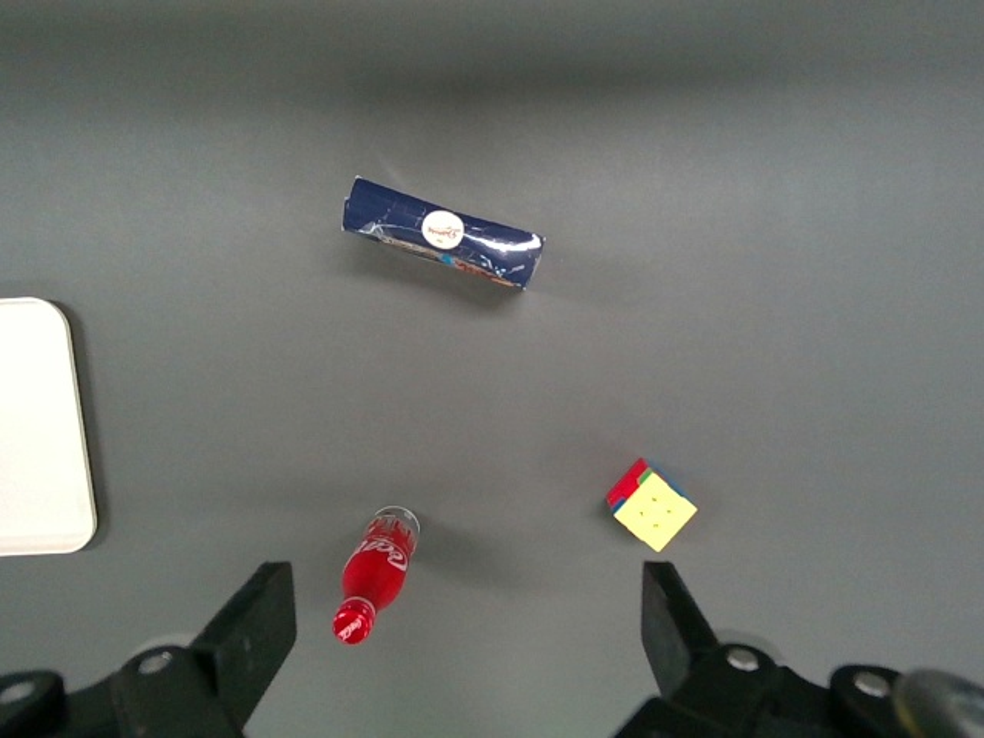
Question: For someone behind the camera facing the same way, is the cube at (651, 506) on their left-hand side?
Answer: no

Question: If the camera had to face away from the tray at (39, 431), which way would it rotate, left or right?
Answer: right

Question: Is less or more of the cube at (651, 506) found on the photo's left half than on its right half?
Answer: less

